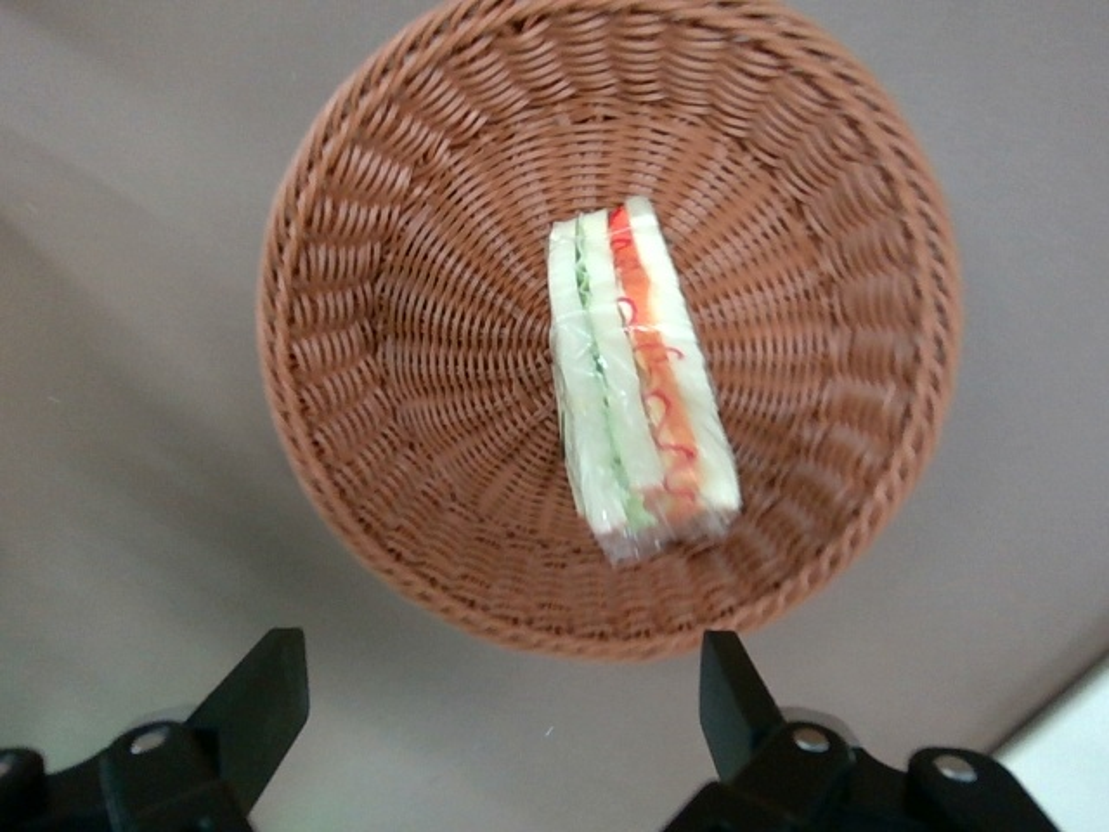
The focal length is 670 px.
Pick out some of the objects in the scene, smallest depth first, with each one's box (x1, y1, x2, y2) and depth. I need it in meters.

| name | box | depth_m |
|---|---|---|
| wrapped sandwich | [548, 198, 740, 562] | 0.228 |
| brown wicker basket | [258, 0, 960, 659] | 0.333 |

